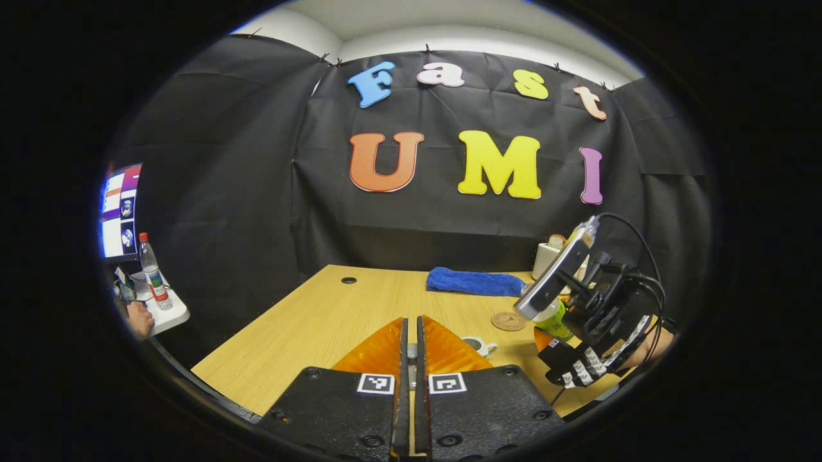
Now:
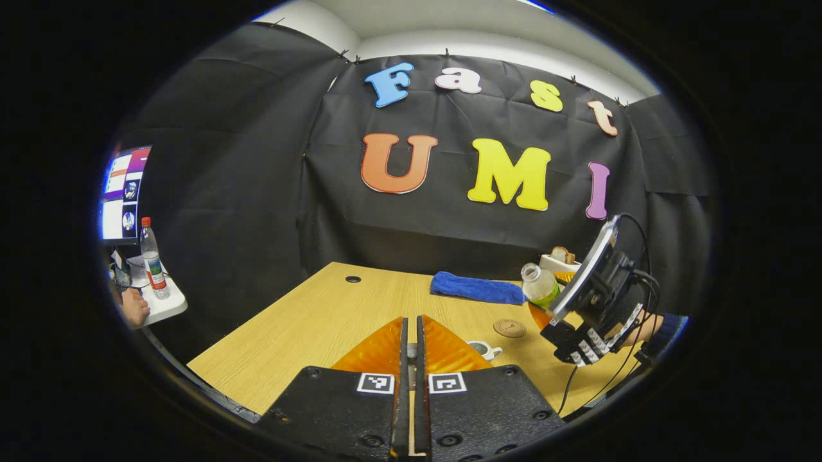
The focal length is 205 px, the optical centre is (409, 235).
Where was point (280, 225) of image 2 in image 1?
[274, 231]
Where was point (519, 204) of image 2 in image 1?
[512, 193]
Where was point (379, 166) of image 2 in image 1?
[367, 166]
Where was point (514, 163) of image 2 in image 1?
[502, 153]
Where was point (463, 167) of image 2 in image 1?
[451, 160]
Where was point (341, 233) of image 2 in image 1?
[335, 235]
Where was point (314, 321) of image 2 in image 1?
[311, 323]
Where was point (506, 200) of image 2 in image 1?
[497, 191]
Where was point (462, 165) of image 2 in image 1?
[450, 159]
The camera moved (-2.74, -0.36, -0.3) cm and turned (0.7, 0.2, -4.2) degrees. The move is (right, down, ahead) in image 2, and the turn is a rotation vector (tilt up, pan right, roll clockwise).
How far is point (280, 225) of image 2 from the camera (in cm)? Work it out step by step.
In image 1: (274, 231)
Lens distortion: too large to triangulate
Estimated depth ≈ 71.6 cm
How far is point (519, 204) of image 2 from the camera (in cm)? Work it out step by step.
In image 1: (512, 193)
Lens distortion: too large to triangulate
Estimated depth ≈ 70.4 cm
